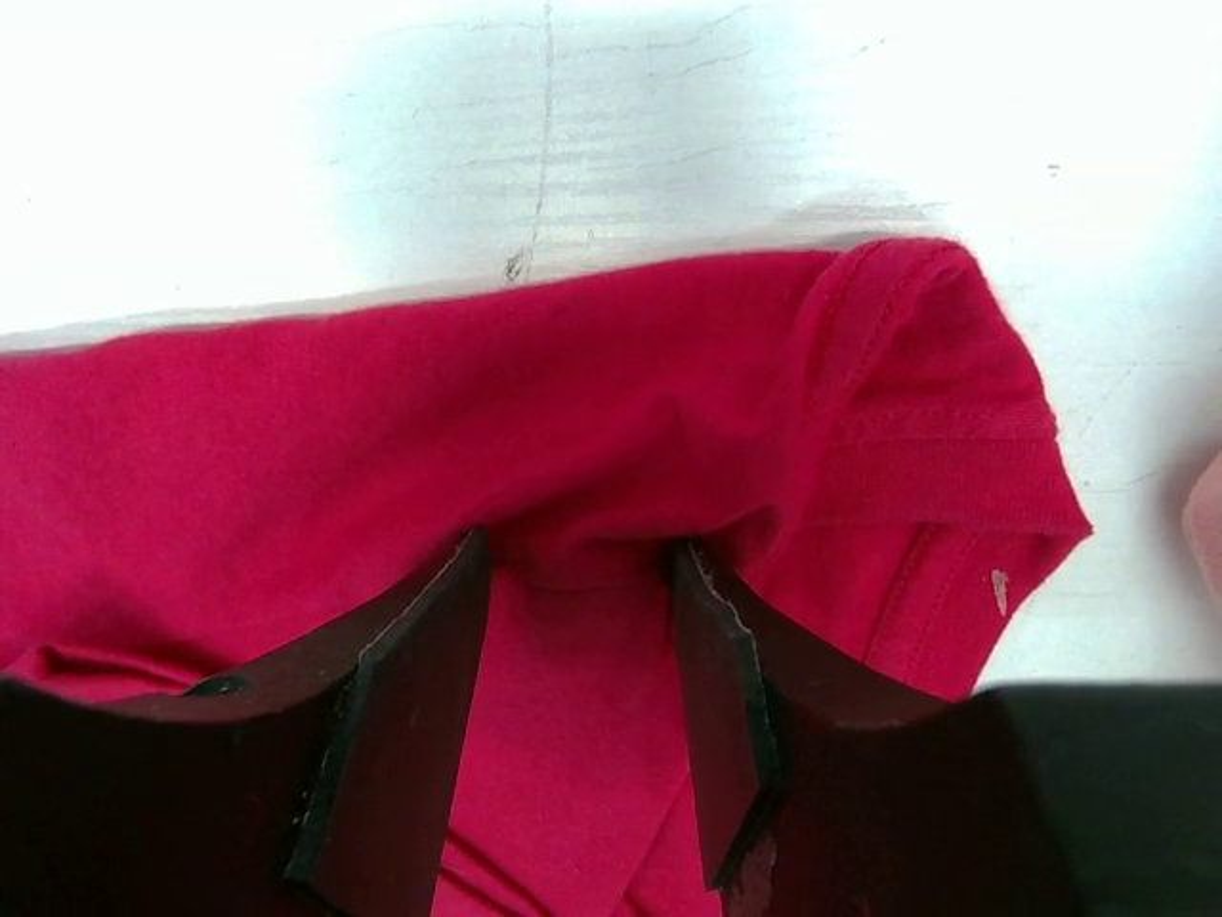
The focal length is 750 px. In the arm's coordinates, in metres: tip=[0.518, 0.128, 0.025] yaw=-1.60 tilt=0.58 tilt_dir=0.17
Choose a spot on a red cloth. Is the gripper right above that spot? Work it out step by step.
Red cloth: at (829, 415)
Where the gripper would land: (579, 553)
Error right in the picture: about 0.044 m
Error up in the picture: about 0.031 m
Picture right, in the arm's axes = (cos(yaw), sin(yaw)) = (cos(-1.60), sin(-1.60)) = (-0.029, -1.000)
Picture up, in the arm's axes = (-sin(yaw), cos(yaw)) = (1.000, -0.029)
Move = error right * picture right + error up * picture up = 0.044 * (-0.029, -1.000) + 0.031 * (1.000, -0.029) = (0.030, -0.045) m
New position = tip + move = (0.518, 0.128) + (0.030, -0.045) = (0.548, 0.083) m
Length of the move = sqrt(0.030^2 + (-0.045)^2) = 0.054 m
Lined up (within 0.02 m)? 0.054 >= 0.02, so no
